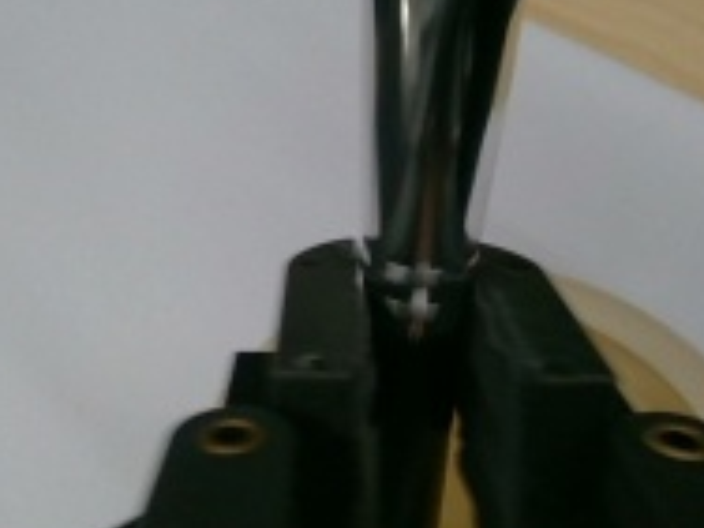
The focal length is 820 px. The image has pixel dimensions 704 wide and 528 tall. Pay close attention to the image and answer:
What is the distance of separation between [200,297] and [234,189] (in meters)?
0.040

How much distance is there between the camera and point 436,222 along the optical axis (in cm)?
9.2

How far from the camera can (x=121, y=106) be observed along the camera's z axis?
0.296 m

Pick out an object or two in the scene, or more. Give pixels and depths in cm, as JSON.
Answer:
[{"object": "upright brush", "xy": [432, 136], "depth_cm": 8.8}]

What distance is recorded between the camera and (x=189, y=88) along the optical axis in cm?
29.5

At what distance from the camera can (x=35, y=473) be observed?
0.771ft

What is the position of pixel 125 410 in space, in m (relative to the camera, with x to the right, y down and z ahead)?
(-0.068, 0.043, 0.240)

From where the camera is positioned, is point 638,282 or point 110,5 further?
point 110,5

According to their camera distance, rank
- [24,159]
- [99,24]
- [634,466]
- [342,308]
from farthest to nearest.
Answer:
1. [99,24]
2. [24,159]
3. [342,308]
4. [634,466]

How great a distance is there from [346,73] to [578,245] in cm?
10.3

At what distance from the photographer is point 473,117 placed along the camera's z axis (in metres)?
0.087

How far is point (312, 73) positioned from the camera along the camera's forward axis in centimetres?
29.0

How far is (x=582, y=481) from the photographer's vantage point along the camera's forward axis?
7.7 cm

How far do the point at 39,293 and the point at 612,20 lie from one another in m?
0.235

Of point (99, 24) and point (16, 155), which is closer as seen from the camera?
point (16, 155)

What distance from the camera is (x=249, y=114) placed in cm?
28.6

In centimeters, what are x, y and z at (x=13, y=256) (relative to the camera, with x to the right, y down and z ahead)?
(-11.5, -0.3, 27.1)
